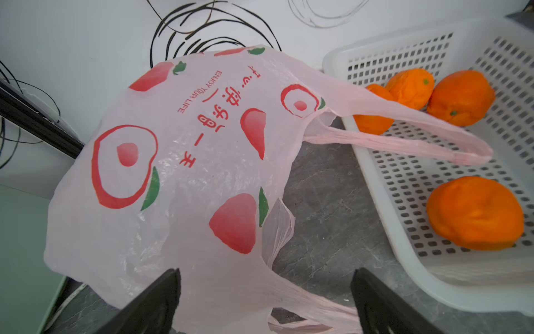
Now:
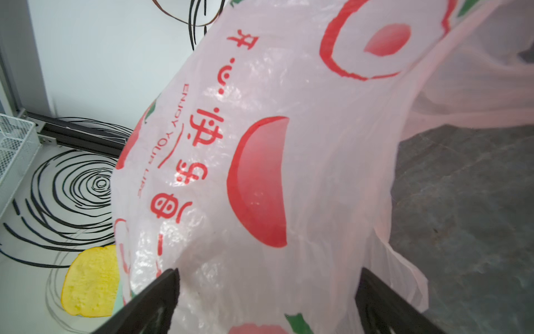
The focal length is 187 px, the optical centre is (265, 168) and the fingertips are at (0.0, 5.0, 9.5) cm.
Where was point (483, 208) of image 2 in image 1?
[312, 194]
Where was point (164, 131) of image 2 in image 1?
[200, 86]
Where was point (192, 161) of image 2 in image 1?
[223, 108]
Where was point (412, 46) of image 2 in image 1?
[306, 111]
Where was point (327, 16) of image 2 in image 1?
[284, 85]
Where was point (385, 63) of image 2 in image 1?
[299, 112]
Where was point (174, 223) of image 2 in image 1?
[213, 131]
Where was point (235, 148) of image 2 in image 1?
[243, 113]
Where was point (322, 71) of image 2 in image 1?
[277, 101]
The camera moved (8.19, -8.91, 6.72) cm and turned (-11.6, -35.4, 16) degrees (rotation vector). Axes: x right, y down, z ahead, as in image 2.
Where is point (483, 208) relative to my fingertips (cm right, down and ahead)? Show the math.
In image 1: (312, 194)
Lens distortion: small
Corrected for the turn = (312, 194) rotated by (11.6, 35.4, -16) degrees = (485, 115)
Shift in y = 115 − 208 = -93 px
Pixels from centre = 115 − 168 = -53 px
Depth = (focal length × move down − pixels from centre × move ahead) ÷ shift = (187 × (-8.91) − (-53) × 6.72) ÷ (-93) = (-1666.17 − (-356.16)) ÷ (-93) = -1310.01 ÷ (-93) = 14.1 cm
Right of the camera ≈ 16.6 cm
Down from the camera ≈ 2.8 cm
From the fingertips = (right, down, depth) − fingertips = (16.6, 2.8, 14.1) − (0.0, 5.0, 9.5) = (16.6, -2.2, 4.6) cm
If I closed now, would that point be between the fingertips? no
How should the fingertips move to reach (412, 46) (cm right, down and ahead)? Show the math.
In image 1: (306, 111)
Lens distortion: small
Corrected for the turn = (306, 111) rotated by (11.6, 35.4, -16) degrees = (446, -8)
Shift in y = -8 − 46 = -54 px
Pixels from centre = -8 − 168 = -176 px
Depth = (focal length × move down − pixels from centre × move ahead) ÷ shift = (187 × (-8.91) − (-176) × 6.72) ÷ (-54) = (-1666.17 − (-1182.72)) ÷ (-54) = -483.45 ÷ (-54) = 9.0 cm
Right of the camera ≈ 7.1 cm
Down from the camera ≈ -5.6 cm
From the fingertips = (right, down, depth) − fingertips = (7.1, -5.6, 9.0) − (0.0, 5.0, 9.5) = (7.1, -10.6, -0.5) cm
If I closed now, would that point be between the fingertips? no
